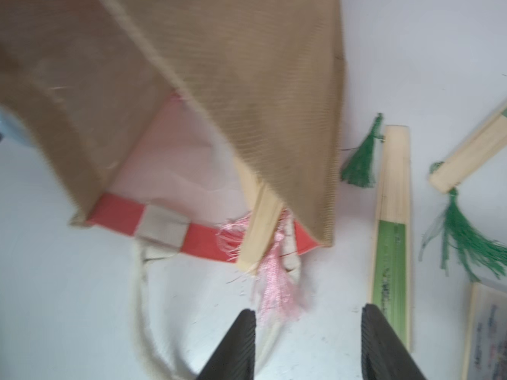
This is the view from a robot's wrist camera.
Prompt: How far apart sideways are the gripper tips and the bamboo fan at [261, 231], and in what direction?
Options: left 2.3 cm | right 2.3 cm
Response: left 2.3 cm

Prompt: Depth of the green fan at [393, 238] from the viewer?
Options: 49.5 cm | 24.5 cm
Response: 24.5 cm

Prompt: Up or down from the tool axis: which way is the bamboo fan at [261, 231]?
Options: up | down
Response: down

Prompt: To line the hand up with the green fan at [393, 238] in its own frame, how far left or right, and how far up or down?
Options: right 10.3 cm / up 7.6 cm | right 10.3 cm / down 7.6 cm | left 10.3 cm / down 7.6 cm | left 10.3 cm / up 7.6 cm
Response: right 10.3 cm / down 7.6 cm

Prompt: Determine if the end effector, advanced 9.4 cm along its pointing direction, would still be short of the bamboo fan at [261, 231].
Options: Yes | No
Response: Yes

